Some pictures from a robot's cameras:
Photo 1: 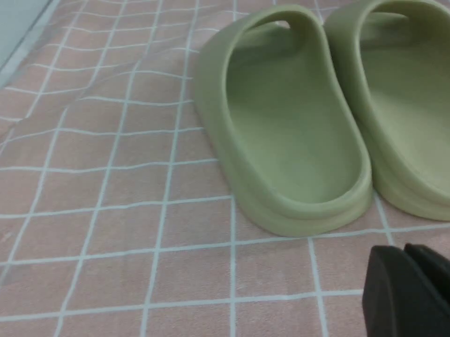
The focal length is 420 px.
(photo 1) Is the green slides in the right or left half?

Right

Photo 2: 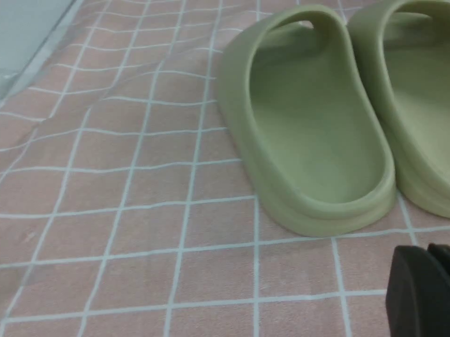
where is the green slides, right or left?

Right

